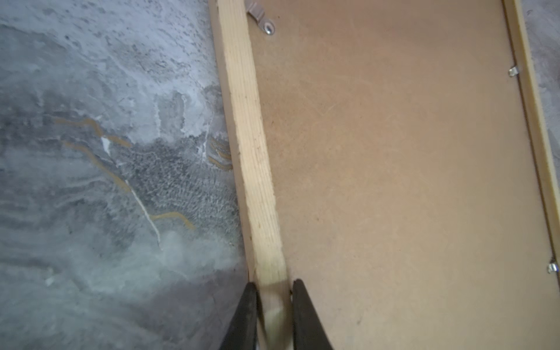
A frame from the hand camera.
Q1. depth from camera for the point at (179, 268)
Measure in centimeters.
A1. Approximately 9.4 centimeters

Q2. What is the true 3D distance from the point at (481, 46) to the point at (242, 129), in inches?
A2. Approximately 10.0 inches

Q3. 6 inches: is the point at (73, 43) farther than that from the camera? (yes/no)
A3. No

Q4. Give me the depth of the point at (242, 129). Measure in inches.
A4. Approximately 3.5 inches

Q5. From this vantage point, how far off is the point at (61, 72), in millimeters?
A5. Approximately 85 millimeters

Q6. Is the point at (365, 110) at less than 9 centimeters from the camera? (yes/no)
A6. No

